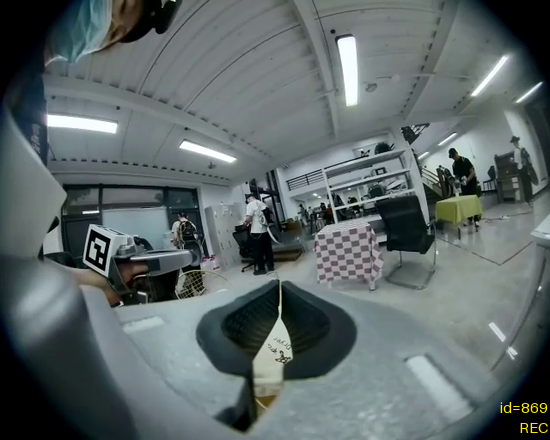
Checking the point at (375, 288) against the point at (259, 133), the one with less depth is the point at (375, 288).
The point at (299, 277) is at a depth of 2.05 m.
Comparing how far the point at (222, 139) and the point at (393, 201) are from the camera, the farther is the point at (222, 139).
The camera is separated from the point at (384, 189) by 2.18 m.
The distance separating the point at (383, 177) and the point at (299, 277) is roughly 2.52 m.
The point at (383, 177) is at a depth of 2.14 m.
